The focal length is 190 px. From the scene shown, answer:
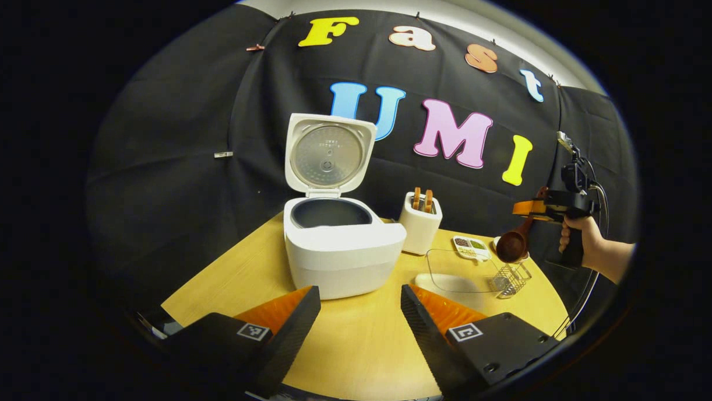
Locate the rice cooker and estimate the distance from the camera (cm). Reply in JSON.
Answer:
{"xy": [341, 253], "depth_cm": 27.8}

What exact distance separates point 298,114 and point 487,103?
2.731 ft

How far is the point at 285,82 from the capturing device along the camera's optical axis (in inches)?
26.78

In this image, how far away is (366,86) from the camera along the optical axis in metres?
0.682

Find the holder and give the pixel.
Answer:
(510, 277)

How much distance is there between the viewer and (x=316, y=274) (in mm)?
287

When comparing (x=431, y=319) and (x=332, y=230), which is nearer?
(x=431, y=319)

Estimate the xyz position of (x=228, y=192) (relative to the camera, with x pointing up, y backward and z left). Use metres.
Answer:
(0.053, -0.813, 0.670)

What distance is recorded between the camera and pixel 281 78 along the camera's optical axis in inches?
26.21

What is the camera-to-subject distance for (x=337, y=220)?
51.8 cm

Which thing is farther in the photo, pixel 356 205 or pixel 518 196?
pixel 518 196

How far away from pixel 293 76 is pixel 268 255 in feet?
2.924

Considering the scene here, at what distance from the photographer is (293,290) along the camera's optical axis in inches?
14.23

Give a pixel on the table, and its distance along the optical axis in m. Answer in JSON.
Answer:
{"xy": [357, 346], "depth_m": 0.240}

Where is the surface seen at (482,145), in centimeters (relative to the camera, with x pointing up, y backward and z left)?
(28.8, -67.5, -57.5)

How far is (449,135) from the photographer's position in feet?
2.282

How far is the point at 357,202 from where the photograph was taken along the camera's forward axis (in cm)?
52.7

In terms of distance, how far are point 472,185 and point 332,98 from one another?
77.3 centimetres

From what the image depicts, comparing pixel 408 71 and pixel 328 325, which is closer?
pixel 328 325

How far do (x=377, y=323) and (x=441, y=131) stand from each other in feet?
2.654
